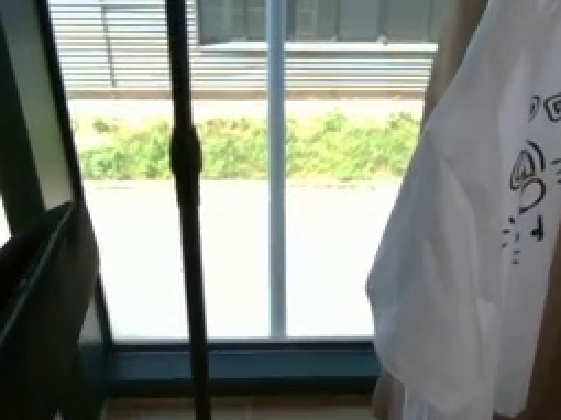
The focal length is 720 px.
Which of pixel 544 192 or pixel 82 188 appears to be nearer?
pixel 544 192

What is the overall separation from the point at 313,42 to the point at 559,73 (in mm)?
581

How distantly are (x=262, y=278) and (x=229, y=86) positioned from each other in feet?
1.51

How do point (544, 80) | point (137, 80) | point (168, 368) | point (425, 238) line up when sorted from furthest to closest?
point (168, 368) > point (137, 80) > point (544, 80) > point (425, 238)

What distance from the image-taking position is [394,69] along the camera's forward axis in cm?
127.6

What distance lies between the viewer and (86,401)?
1.39 meters

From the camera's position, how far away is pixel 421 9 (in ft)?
3.97

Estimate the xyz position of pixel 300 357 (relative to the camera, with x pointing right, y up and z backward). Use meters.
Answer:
(0.045, -0.325, -1.558)

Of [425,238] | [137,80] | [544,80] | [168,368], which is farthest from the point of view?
[168,368]

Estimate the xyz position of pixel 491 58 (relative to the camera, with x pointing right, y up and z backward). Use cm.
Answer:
(16.0, 11.4, -53.6)

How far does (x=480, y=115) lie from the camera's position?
1.763 ft

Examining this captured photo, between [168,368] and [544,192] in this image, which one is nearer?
[544,192]

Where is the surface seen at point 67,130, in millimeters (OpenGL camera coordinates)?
(-360, 134, -1231)

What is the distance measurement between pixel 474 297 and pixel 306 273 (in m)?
0.97

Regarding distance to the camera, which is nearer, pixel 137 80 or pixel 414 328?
pixel 414 328

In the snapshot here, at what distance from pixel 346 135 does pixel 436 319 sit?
811mm

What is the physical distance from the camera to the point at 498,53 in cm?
53.9

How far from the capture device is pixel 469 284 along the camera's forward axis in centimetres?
57.4

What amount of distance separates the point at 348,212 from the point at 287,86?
0.31 meters

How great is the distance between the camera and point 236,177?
1.39 m

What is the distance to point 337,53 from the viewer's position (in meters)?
1.25

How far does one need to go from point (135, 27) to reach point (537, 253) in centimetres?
72.5

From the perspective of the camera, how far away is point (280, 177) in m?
1.39
